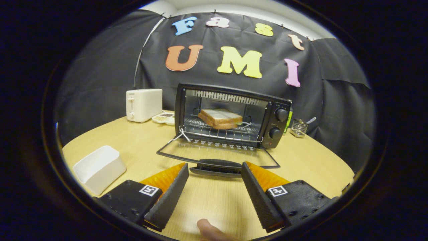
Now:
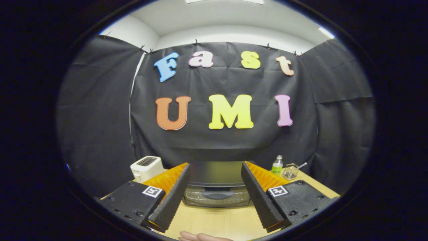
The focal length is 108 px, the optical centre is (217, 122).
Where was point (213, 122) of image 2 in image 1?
[222, 66]
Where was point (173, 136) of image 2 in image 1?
[178, 76]
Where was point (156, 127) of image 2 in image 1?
[164, 68]
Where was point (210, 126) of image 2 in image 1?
[218, 69]
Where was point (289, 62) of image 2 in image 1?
[300, 41]
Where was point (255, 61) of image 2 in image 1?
[269, 31]
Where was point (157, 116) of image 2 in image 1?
[166, 60]
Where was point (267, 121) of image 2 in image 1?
[275, 76]
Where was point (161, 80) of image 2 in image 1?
[176, 34]
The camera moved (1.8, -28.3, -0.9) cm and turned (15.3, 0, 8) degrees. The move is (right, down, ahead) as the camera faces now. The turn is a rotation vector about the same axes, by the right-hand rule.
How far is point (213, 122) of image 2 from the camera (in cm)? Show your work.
Match in image 1: (222, 66)
Lens distortion: too large to triangulate
Estimated depth ≈ 85.2 cm
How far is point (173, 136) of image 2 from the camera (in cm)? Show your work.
Match in image 1: (178, 76)
Lens distortion: too large to triangulate
Estimated depth ≈ 83.5 cm
